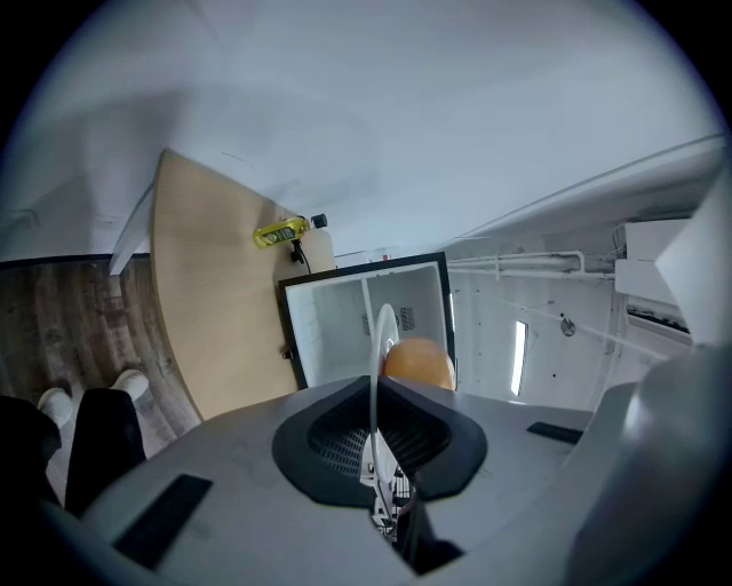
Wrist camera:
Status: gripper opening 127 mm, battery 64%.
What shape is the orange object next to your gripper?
Rounded
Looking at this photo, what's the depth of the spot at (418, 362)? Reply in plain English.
In camera coordinates, the spot at (418, 362) has a depth of 4.4 inches.
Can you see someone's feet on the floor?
Yes, in white shoes
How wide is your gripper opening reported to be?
My gripper opening is reported as 127 mm.
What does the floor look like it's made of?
Wood or wood-effect planks
